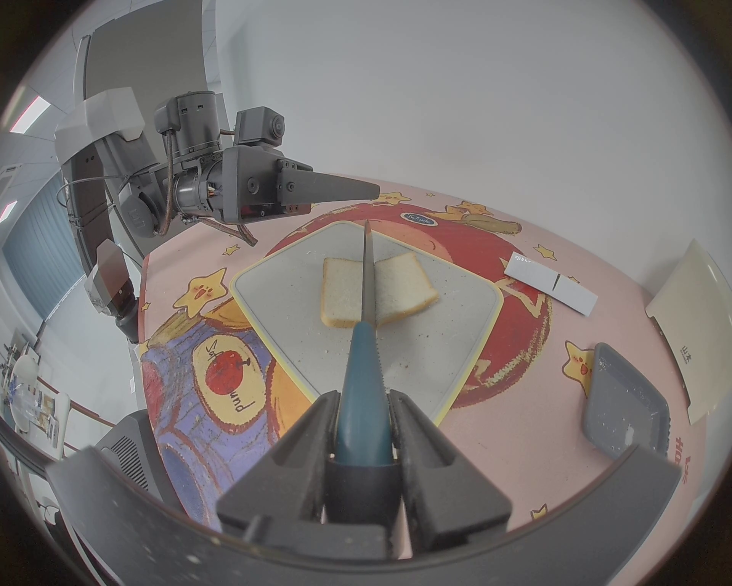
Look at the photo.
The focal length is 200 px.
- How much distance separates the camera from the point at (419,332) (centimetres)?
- 16.2 cm
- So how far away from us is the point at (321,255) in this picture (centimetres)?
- 24.9 cm
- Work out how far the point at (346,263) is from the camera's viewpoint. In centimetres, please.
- 20.8 cm
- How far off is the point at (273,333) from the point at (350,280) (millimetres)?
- 88 mm
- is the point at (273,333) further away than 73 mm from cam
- yes
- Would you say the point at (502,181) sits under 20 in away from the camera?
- yes
